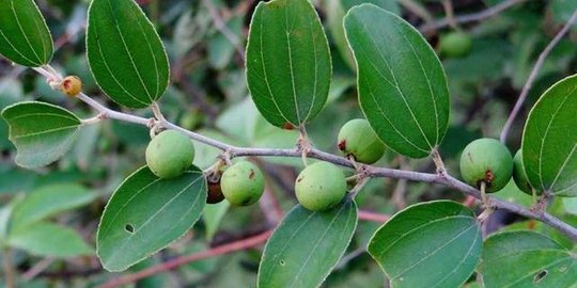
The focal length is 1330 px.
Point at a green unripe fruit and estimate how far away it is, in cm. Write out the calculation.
Location: (486, 164)
Edges: (465, 147), (508, 180)
Size in the image = sqrt((508 - 465)**2 + (180 - 147)**2) = 54 px
Physical size ~ 1.5 cm
Distance = focal length * physical size / size in the image = 1330 * 1.5 / 54 = 36.9 cm
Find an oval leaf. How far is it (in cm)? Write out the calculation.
Location: (398, 81)
Edges: (365, 4), (429, 154)
Size in the image = sqrt((429 - 365)**2 + (154 - 4)**2) = 163 px
Physical size ~ 4.6 cm
Distance = focal length * physical size / size in the image = 1330 * 4.6 / 163 = 37.5 cm
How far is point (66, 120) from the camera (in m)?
0.399
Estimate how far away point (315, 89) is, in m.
0.385
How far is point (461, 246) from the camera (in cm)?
37.6
